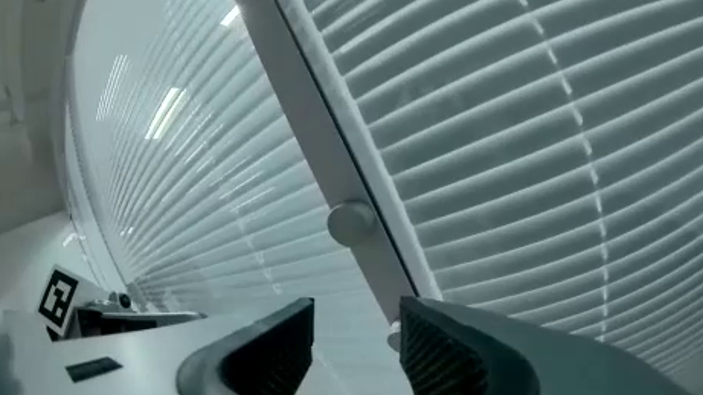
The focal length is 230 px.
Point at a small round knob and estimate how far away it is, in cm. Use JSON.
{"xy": [353, 224], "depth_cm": 16.2}
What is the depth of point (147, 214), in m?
0.39
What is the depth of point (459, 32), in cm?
12.9
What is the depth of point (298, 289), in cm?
25.0
